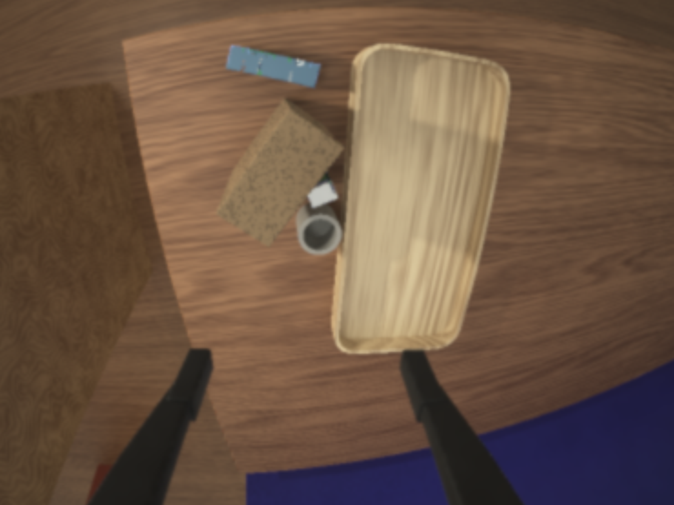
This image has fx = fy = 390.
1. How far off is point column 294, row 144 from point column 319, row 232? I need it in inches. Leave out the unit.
6.2
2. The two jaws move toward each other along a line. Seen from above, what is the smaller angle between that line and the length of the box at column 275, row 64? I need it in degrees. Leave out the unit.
14
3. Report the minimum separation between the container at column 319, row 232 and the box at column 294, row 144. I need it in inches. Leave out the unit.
1.3
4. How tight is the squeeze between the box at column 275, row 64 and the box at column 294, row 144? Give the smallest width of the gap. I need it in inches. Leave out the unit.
0.6
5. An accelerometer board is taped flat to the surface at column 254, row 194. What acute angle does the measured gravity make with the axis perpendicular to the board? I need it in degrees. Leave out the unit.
0
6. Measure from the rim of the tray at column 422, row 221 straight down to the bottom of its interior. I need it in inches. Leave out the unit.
0.9
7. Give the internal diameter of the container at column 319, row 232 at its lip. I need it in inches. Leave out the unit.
1.2
